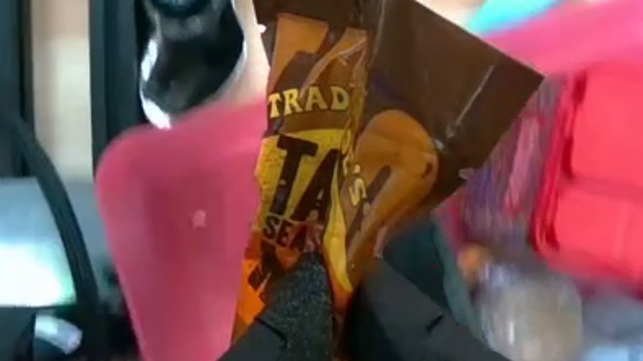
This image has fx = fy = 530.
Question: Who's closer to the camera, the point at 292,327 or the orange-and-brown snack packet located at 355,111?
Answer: point at 292,327

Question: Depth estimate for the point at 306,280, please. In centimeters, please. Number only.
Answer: 8.7

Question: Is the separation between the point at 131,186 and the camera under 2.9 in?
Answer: No.

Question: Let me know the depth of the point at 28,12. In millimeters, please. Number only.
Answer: 233

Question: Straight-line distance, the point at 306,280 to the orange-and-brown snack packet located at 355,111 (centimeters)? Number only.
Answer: 3.3

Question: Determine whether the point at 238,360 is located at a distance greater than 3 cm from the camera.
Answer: Yes.

